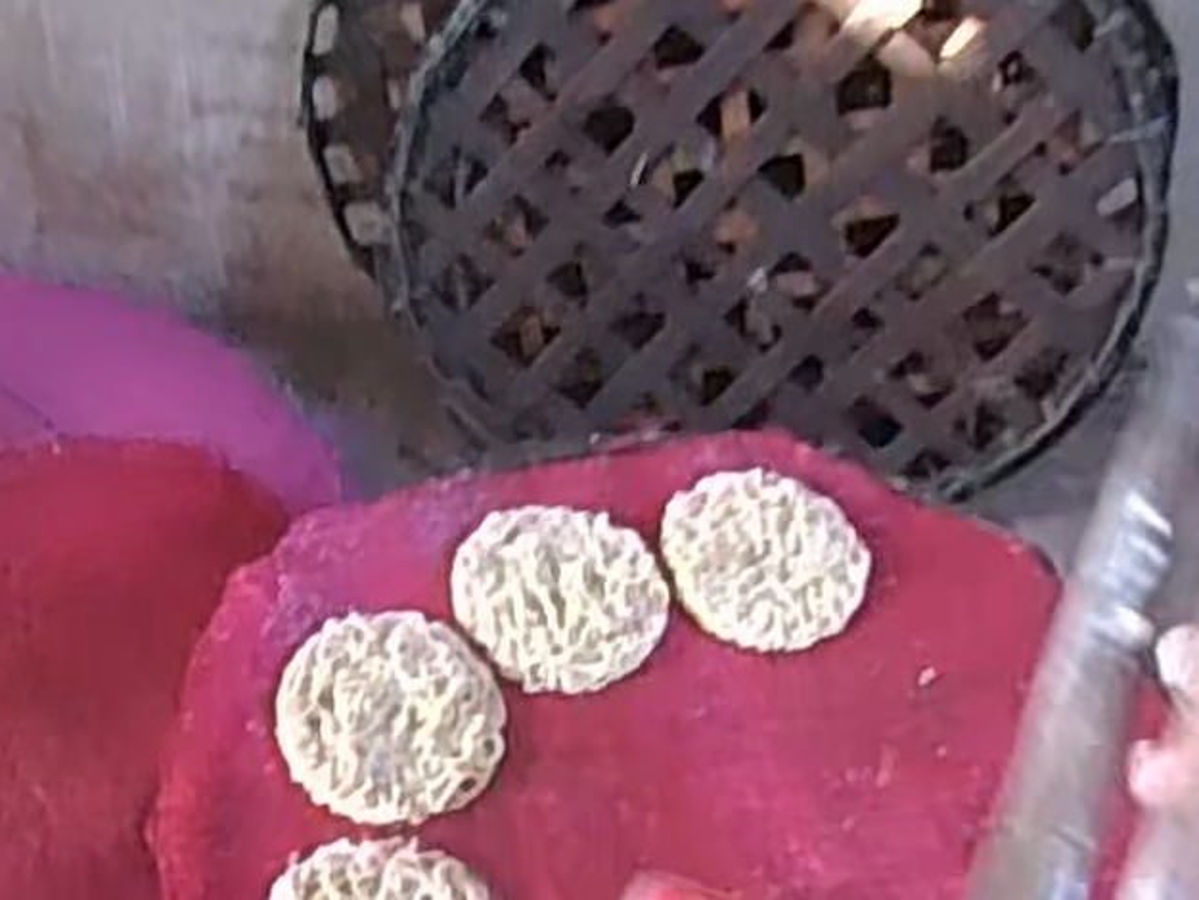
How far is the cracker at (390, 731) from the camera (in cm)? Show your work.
Edges: (274, 717), (507, 717)
True size ≈ 8.0 cm
Size in pixels = 507 − 274 = 233 px
Focal length ≈ 1530 px
Depth = focal length × true size / size in pixels = 1530 × 8.0 / 233 = 52.5 cm
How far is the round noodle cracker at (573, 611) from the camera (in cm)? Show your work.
Edges: (450, 600), (671, 600)
True size ≈ 8.1 cm
Size in pixels = 671 − 450 = 221 px
Depth = focal length × true size / size in pixels = 1530 × 8.1 / 221 = 56.1 cm
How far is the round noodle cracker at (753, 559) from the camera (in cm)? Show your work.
Edges: (661, 556), (872, 556)
True size ≈ 7.8 cm
Size in pixels = 872 − 661 = 211 px
Depth = focal length × true size / size in pixels = 1530 × 7.8 / 211 = 56.6 cm
